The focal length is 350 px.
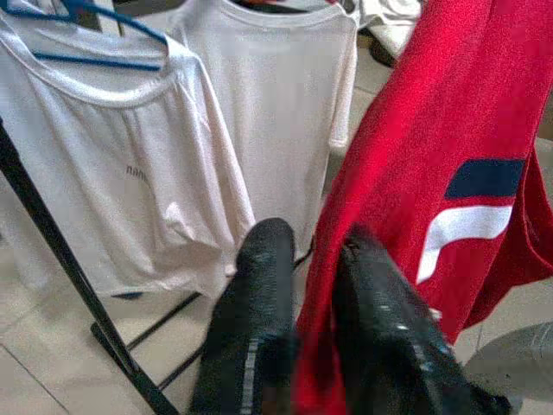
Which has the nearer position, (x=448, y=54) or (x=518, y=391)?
(x=448, y=54)

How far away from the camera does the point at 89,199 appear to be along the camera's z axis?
55.6cm

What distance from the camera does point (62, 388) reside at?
0.859 m

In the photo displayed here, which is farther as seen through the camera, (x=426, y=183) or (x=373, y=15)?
(x=373, y=15)

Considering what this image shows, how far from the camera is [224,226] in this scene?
23.33 inches

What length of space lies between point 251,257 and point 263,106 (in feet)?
2.405

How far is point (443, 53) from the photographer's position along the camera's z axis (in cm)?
7.6

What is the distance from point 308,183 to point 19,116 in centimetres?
62.9

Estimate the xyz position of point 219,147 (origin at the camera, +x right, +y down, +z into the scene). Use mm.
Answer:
(-89, -86, 504)

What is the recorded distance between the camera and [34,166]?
0.502 meters

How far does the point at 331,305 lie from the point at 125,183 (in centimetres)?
53.4

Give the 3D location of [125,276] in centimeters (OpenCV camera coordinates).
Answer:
(-31.3, 13.9, 70.6)

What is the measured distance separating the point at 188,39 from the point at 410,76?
681mm

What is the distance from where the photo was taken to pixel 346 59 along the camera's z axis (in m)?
0.713

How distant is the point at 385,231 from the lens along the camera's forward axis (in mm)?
99

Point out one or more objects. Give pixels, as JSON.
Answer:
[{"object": "red cloth", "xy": [431, 130]}]

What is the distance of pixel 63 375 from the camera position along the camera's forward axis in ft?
2.882
